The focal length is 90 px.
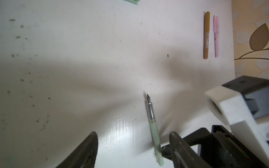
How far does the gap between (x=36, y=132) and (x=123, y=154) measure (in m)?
0.104

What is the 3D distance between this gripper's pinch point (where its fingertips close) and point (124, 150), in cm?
6.0

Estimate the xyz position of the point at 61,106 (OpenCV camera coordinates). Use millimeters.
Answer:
(-77, 23, 99)

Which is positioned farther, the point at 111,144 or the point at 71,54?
the point at 111,144

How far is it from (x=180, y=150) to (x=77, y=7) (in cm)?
17.1

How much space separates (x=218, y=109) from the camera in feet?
0.325

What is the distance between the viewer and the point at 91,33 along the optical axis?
117mm

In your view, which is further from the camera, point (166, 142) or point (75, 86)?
point (166, 142)

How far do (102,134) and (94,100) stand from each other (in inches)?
1.68

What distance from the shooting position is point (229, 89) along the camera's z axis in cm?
9.7

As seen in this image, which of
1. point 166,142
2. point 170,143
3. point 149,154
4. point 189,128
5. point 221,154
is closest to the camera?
point 170,143

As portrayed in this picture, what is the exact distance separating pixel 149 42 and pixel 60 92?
14.8 cm

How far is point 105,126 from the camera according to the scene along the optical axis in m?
0.123

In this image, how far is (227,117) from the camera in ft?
0.308

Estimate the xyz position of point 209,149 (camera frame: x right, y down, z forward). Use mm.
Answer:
(109, 90, 136)

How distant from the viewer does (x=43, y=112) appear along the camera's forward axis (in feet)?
0.301

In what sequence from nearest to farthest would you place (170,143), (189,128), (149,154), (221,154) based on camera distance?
1. (170,143)
2. (221,154)
3. (149,154)
4. (189,128)

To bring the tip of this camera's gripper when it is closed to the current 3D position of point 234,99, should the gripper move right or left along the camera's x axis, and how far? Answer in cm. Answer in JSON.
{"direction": "right", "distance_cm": 9.5}

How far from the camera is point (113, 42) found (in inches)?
5.20

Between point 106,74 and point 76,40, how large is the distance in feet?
0.162

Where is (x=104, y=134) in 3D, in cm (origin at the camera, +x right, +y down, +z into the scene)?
(-3.9, 6.1, 12.2)

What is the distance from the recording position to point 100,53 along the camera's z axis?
0.399ft

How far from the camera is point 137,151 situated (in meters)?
0.148

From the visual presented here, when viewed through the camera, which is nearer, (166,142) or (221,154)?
(221,154)

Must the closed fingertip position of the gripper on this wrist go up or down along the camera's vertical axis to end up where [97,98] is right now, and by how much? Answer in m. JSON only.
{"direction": "up", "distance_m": 0.034}

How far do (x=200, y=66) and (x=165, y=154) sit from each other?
0.797ft

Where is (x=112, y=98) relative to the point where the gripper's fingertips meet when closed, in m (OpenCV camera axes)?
(-0.029, -0.031, 0.035)
